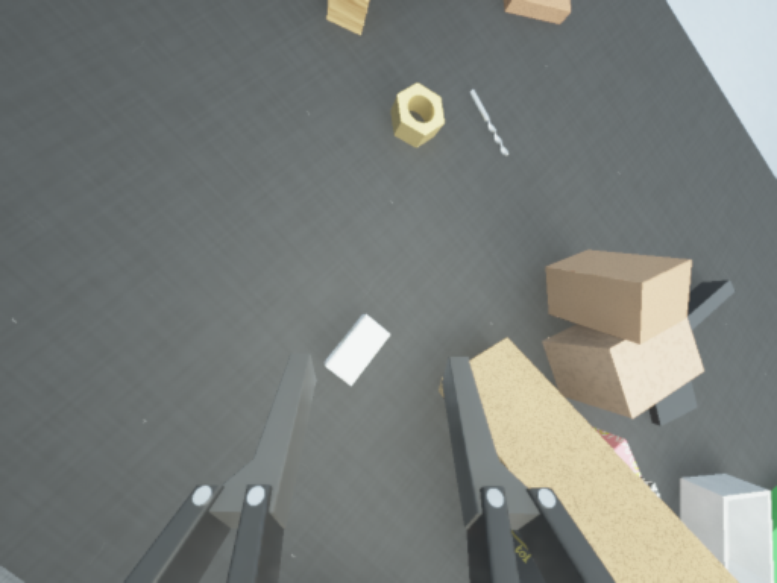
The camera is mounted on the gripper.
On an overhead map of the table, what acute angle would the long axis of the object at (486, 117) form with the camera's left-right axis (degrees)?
57

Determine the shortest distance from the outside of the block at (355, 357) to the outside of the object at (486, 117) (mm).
206

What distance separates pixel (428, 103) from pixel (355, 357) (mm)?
218

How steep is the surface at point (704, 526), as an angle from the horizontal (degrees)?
90

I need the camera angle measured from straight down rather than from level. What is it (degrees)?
17

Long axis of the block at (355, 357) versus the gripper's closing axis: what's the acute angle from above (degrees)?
52

